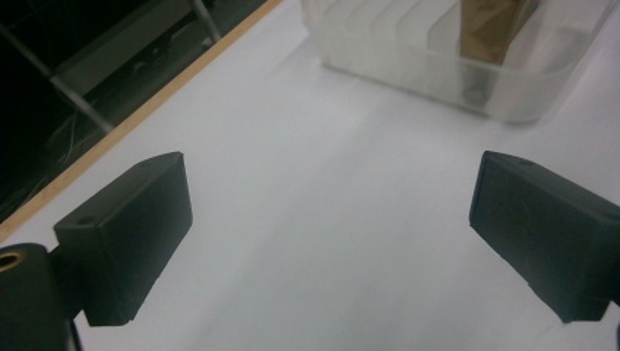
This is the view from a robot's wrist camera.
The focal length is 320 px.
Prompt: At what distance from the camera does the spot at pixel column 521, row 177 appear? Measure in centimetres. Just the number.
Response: 7.7

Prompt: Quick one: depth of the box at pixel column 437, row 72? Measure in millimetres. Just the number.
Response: 240

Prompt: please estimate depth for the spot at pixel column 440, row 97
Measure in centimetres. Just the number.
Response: 26.2

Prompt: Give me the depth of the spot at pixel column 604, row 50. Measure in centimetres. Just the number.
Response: 25.7

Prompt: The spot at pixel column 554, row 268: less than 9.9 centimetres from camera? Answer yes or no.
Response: yes

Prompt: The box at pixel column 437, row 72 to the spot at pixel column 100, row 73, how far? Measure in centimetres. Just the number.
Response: 164.6

